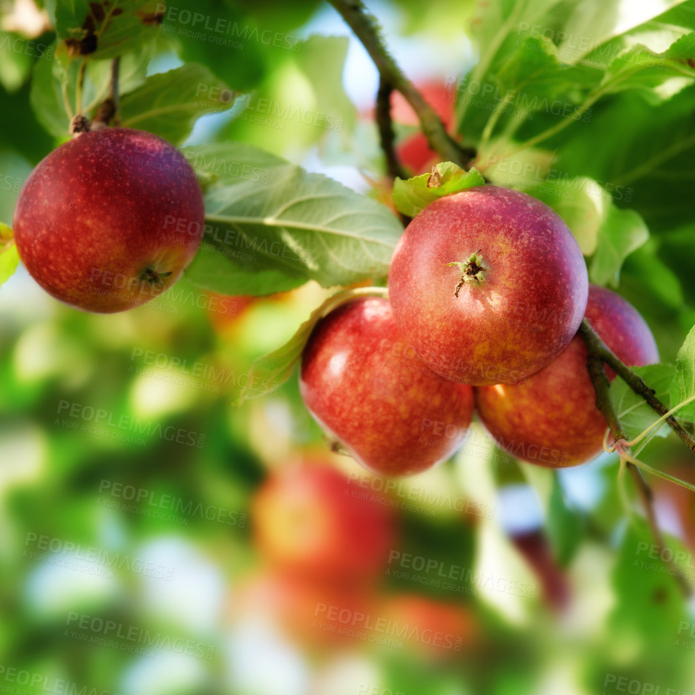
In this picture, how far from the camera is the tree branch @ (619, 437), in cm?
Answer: 36.9
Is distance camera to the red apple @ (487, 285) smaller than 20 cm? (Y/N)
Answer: N
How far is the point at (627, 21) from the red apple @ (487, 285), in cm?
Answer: 15.3
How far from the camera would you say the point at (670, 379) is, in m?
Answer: 0.379
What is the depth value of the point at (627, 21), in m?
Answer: 0.437
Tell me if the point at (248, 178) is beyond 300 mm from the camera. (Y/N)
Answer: Y
